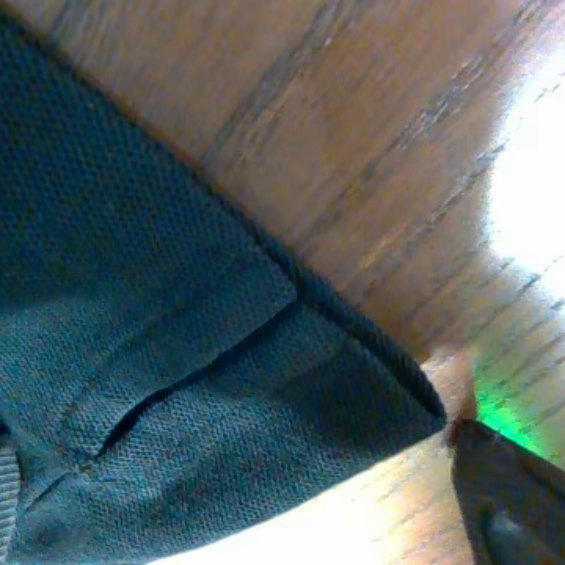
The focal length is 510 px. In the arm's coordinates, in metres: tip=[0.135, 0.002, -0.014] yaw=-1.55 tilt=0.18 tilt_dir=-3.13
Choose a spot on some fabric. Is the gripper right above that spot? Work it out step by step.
Fabric: pixel (2, 275)
Where the gripper would land: (231, 467)
Gap right in the image ≈ -0.030 m
Gap up in the image ≈ 0.045 m
Image right, in the arm's axes = (cos(yaw), sin(yaw)) = (cos(-1.55), sin(-1.55)) = (0.021, -1.000)
Image up, in the arm's axes = (-sin(yaw), cos(yaw)) = (1.000, 0.021)
Move = gap right · image right + gap up · image up = -0.030 · (0.021, -1.000) + 0.045 · (1.000, 0.021) = (0.044, 0.031) m
Target = tip + move = (0.135, 0.002) + (0.044, 0.031) = (0.179, 0.033) m
Length of the move = √(0.044² + 0.031²) = 0.054 m
Lined up (within 0.02 m)? 0.054 ≥ 0.02, so no
